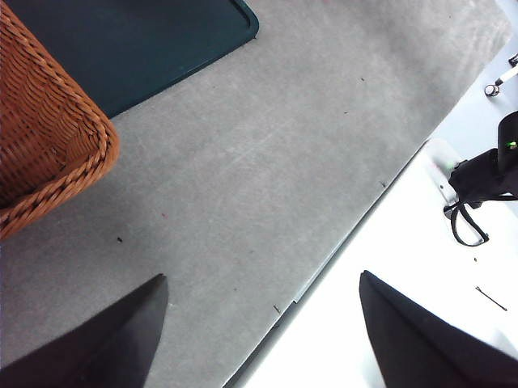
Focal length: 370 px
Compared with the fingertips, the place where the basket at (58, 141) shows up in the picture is higher.
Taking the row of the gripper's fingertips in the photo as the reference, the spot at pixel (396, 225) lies above it.
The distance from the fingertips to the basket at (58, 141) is 26.1 centimetres.
